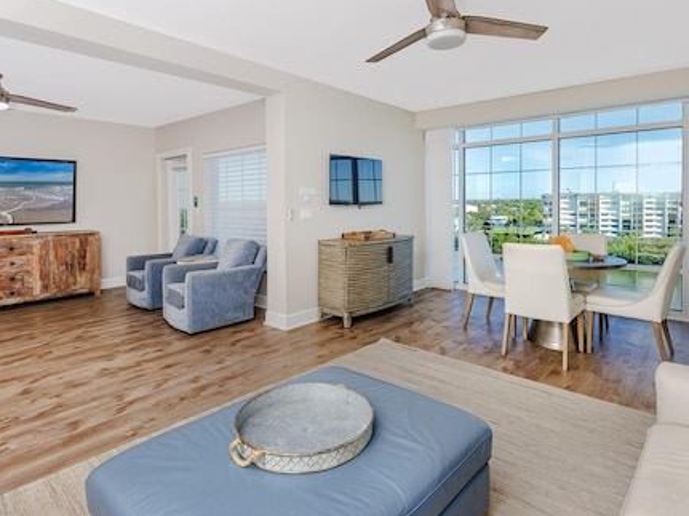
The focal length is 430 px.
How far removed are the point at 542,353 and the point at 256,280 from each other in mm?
2936

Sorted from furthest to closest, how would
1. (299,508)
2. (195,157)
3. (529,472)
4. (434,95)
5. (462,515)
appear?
1. (195,157)
2. (434,95)
3. (529,472)
4. (462,515)
5. (299,508)

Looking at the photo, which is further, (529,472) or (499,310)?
(499,310)

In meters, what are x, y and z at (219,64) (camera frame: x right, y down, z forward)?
(-1.05, -1.64, 3.61)

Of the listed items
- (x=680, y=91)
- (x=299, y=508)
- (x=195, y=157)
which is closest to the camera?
(x=299, y=508)

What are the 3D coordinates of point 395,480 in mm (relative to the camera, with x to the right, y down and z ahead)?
(155, 659, 1292)

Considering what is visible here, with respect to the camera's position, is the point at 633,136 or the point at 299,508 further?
the point at 633,136

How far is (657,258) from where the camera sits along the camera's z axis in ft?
15.3

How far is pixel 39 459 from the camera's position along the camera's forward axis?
87.0 inches

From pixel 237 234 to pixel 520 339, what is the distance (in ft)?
12.0

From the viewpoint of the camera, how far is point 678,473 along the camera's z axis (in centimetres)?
127

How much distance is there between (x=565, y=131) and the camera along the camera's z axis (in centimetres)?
514

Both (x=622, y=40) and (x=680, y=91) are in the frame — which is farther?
(x=680, y=91)

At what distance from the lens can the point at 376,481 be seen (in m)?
1.27

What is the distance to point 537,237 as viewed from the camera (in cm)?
549

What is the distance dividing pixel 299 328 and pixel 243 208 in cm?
191

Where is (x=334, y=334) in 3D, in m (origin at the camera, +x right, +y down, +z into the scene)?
(-0.09, 0.75, 4.23)

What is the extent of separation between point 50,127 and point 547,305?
658 cm

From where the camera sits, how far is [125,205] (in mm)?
6762

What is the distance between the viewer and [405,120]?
5843 mm

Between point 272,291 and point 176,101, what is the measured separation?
8.93 ft

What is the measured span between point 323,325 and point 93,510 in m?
3.28

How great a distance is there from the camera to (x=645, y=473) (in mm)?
1307
